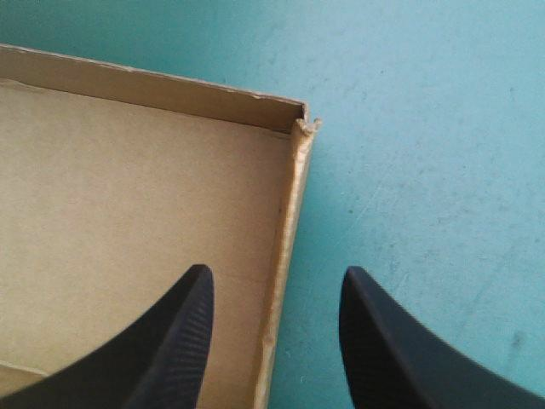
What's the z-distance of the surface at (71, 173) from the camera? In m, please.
I'd say 0.265m.
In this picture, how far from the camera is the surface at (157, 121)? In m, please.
Depth: 0.261m.
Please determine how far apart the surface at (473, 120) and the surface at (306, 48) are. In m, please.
My estimate is 0.107m.
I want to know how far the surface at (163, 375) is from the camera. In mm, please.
Roughly 73mm.
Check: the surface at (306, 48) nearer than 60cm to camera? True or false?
true
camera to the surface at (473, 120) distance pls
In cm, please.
The depth is 24.9cm.
